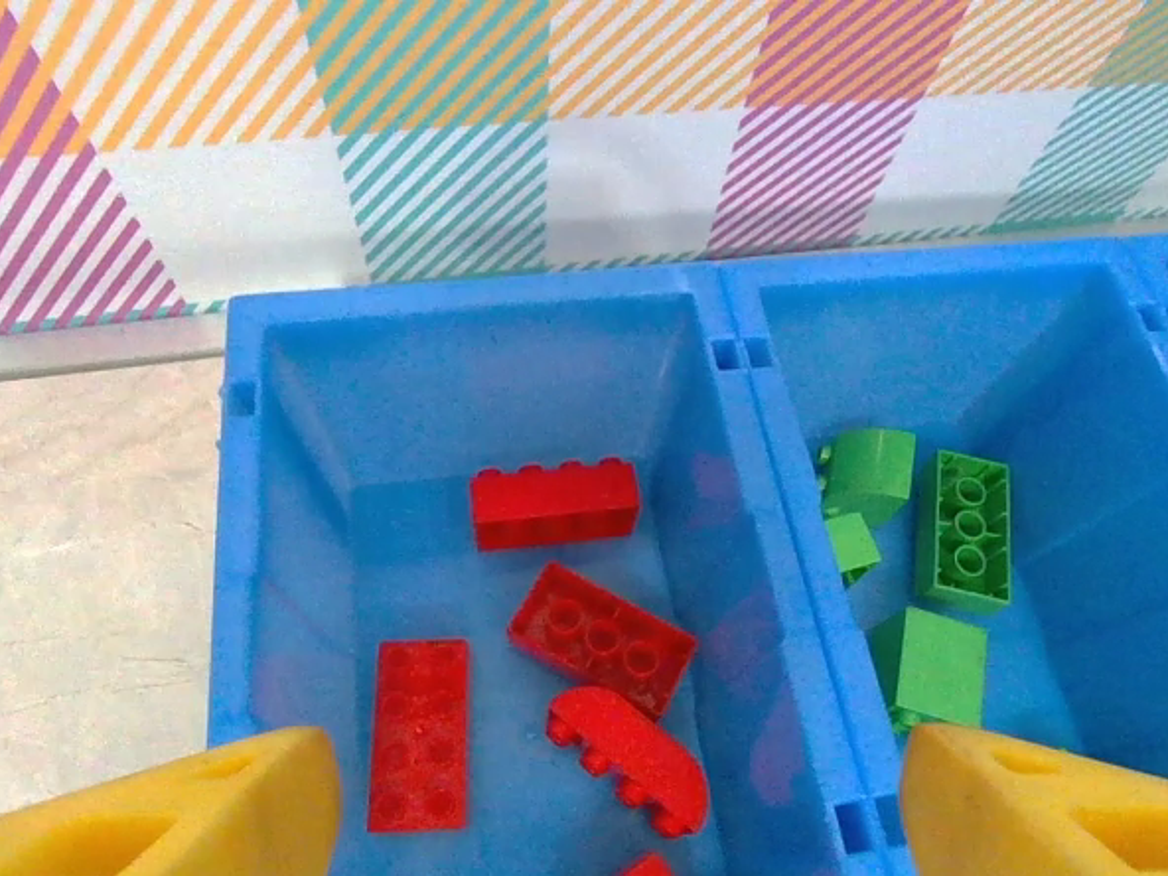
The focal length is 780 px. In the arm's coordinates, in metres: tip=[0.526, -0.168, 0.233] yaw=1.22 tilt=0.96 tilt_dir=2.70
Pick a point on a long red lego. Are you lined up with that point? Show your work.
Long red lego: pixel (537, 504)
Going straight down, the gripper lands at: (547, 855)
Offset right in the picture ≈ -0.009 m
Offset up in the picture ≈ 0.120 m
Picture right, in the arm's axes = (cos(yaw), sin(yaw)) = (cos(1.22), sin(1.22)) = (0.344, 0.939)
Picture up, in the arm's axes = (-sin(yaw), cos(yaw)) = (-0.939, 0.344)
Move = offset right × picture right + offset up × picture up = -0.009 × (0.344, 0.939) + 0.120 × (-0.939, 0.344) = (-0.116, 0.033) m
Target = tip + move = (0.526, -0.168) + (-0.116, 0.033) = (0.410, -0.135) m
Distance to move = √((-0.116)² + 0.033²) = 0.121 m
Lined up (within 0.02 m)? 0.121 ≥ 0.02, so no
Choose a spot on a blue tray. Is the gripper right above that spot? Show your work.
Blue tray: pixel (1060, 364)
Going straight down, the gripper lands at: (547, 855)
Offset right in the picture ≈ 0.192 m
Offset up in the picture ≈ 0.168 m
Picture right, in the arm's axes = (cos(yaw), sin(yaw)) = (cos(1.22), sin(1.22)) = (0.344, 0.939)
Picture up, in the arm's axes = (-sin(yaw), cos(yaw)) = (-0.939, 0.344)
Move = offset right × picture right + offset up × picture up = 0.192 × (0.344, 0.939) + 0.168 × (-0.939, 0.344) = (-0.092, 0.238) m
Target = tip + move = (0.526, -0.168) + (-0.092, 0.238) = (0.434, 0.070) m
Distance to move = √((-0.092)² + 0.238²) = 0.255 m
Lined up (within 0.02 m)? 0.255 ≥ 0.02, so no
